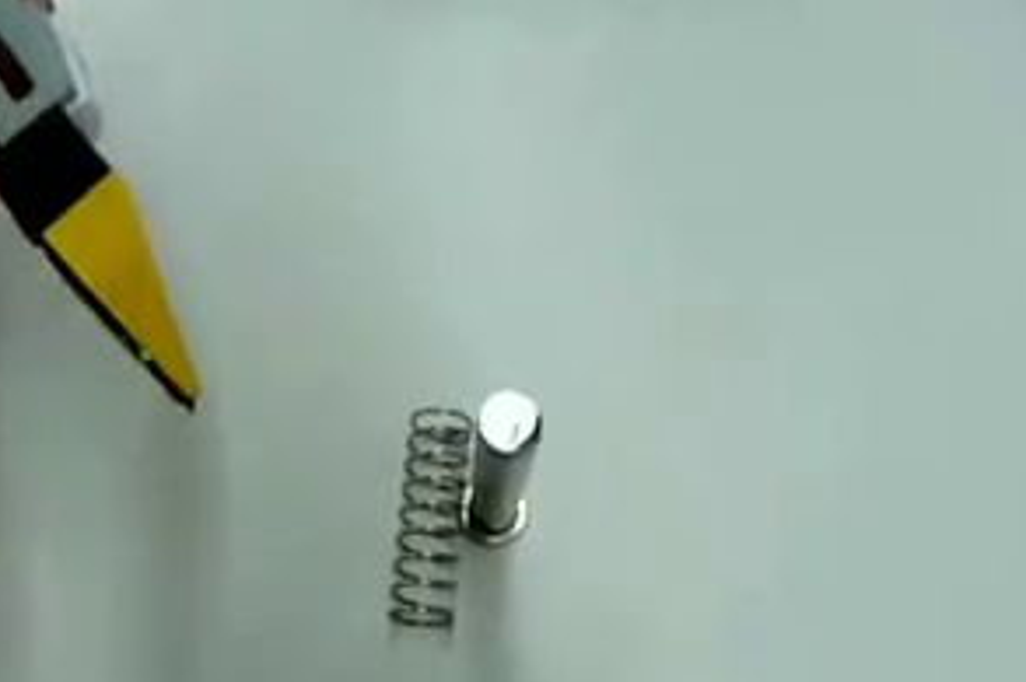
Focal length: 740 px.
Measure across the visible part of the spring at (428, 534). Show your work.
Real size: about 5.7 cm
Edges: (419, 629), (441, 406)
Size in the image = sqrt((441 - 419)^2 + (629 - 406)^2) = 224 px
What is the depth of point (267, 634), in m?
0.164
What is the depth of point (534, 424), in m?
0.129
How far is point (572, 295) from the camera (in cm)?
21.1
